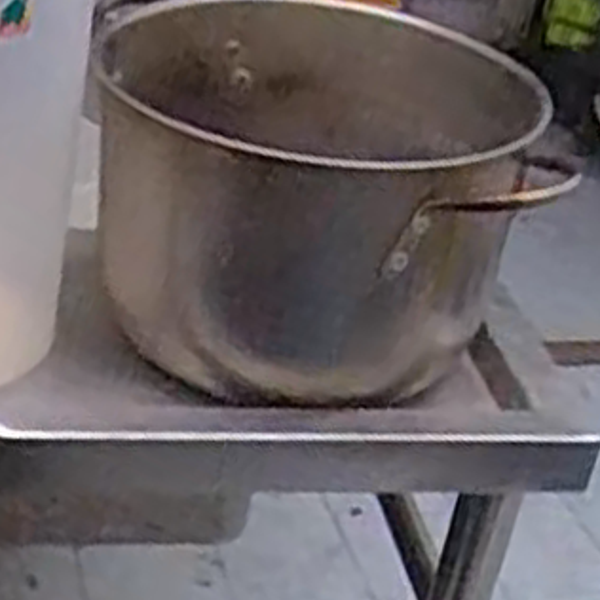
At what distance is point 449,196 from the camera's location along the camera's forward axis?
646 mm

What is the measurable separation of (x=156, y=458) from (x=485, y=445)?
178 millimetres

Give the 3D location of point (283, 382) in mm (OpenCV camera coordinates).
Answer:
(-9, 45, 721)

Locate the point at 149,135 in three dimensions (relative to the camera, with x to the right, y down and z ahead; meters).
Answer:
(-0.079, -0.086, 0.692)

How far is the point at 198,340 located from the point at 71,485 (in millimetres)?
116

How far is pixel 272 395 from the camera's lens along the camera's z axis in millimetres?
715

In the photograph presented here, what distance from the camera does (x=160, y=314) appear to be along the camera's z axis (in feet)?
2.47

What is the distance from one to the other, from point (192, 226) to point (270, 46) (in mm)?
218

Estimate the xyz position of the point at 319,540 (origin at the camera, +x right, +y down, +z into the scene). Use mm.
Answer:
(29, 351, 1911)

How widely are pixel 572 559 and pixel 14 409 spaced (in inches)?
54.28

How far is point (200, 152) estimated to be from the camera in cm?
67.3

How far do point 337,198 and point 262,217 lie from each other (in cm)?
5.7

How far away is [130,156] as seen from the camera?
71.6 centimetres

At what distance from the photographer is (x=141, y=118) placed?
2.236ft

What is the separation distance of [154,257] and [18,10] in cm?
18.2

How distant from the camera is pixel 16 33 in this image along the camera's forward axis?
618 millimetres

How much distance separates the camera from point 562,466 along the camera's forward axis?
73.3 cm

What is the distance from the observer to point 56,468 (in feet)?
2.21
